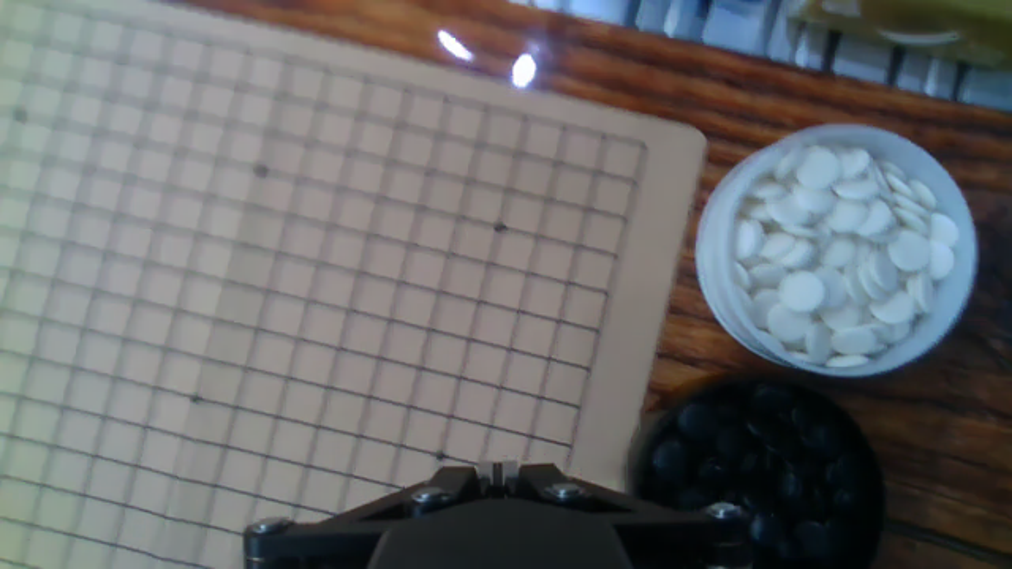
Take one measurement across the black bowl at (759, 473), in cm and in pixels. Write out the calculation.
True size ≈ 12.1 cm
Edges: (673, 411), (880, 537)
Size in pixels = √((880 − 673)² + (537 − 411)²) = 242 px
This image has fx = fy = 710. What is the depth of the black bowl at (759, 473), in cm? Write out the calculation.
Depth = focal length × true size / size in pixels = 710 × 12.1 / 242 = 35.5 cm
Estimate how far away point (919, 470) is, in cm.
40.6
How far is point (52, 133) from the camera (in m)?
0.405
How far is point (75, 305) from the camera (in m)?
0.400
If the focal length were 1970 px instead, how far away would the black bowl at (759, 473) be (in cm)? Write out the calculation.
Depth = focal length × true size / size in pixels = 1970 × 12.1 / 242 = 98.5 cm
